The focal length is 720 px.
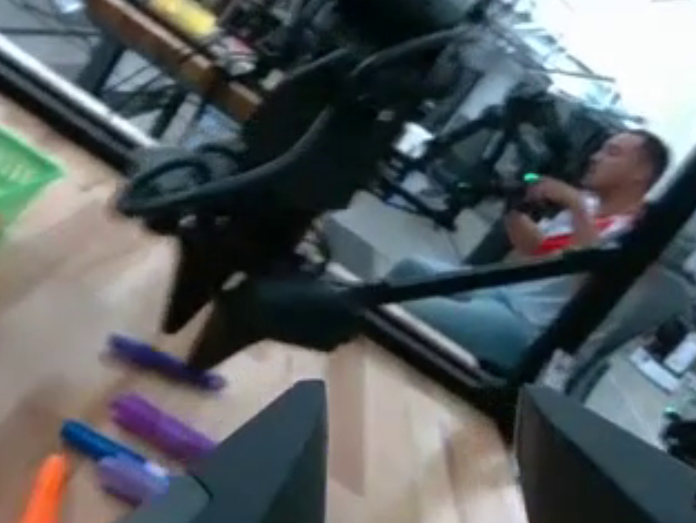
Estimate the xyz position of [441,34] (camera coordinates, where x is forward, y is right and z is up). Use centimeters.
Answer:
(39.5, 5.1, 12.3)

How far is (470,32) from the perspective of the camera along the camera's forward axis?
41.0cm

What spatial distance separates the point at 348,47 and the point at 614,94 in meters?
4.296

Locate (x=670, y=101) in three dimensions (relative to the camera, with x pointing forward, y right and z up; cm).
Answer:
(422.6, 190.6, 94.4)

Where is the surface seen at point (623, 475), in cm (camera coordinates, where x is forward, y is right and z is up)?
(7.4, 2.9, -2.3)

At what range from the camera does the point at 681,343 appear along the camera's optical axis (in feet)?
14.151

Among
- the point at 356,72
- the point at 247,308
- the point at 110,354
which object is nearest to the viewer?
the point at 356,72

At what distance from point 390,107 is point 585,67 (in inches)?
168.25

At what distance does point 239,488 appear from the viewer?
7.0 centimetres

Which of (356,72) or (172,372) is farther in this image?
(172,372)

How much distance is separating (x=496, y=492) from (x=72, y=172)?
0.496m

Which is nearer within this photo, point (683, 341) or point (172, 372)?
point (172, 372)

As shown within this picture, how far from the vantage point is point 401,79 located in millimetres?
384

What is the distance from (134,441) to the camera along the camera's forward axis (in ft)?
1.338

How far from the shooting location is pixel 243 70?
1.919 m

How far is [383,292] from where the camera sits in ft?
2.565

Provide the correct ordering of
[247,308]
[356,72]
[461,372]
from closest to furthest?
[356,72] → [247,308] → [461,372]

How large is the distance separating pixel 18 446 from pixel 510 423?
587 millimetres

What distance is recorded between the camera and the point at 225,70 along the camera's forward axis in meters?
1.828

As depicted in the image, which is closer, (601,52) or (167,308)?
(167,308)

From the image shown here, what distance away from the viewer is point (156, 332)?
0.526 meters

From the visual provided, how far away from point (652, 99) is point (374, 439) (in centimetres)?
419.9

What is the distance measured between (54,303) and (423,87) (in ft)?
0.905
